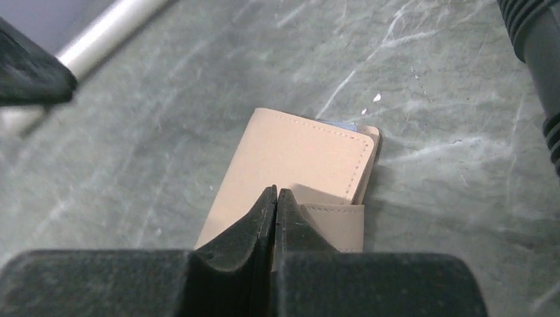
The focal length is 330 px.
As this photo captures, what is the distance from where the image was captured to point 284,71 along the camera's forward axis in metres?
0.214

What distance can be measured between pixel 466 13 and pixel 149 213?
226 mm

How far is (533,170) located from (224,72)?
0.194m

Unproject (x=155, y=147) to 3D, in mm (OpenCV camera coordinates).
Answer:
(-92, -8, 244)

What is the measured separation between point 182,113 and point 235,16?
89 millimetres

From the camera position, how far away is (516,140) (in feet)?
0.449

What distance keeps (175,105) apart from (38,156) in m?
0.169

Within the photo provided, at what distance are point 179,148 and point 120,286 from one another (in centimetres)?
20.8

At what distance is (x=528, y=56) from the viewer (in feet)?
0.405

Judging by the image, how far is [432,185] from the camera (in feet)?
0.479

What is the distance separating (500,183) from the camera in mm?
134

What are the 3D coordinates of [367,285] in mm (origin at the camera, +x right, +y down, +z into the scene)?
(8, 12, 31)

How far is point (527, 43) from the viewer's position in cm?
12.3

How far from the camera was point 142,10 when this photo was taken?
30.9 cm

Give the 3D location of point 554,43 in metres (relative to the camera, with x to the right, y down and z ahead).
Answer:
(0.096, -0.040, 0.109)

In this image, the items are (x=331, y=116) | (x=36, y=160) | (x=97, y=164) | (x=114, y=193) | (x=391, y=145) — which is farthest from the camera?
(x=36, y=160)

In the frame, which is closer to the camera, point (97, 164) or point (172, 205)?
point (172, 205)

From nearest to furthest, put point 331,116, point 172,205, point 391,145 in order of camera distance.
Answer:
point 391,145, point 331,116, point 172,205

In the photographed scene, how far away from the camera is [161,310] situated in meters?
0.030

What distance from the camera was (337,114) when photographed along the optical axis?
0.601ft

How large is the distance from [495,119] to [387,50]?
0.230 ft

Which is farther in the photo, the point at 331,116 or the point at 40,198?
the point at 40,198

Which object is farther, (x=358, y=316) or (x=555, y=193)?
(x=555, y=193)
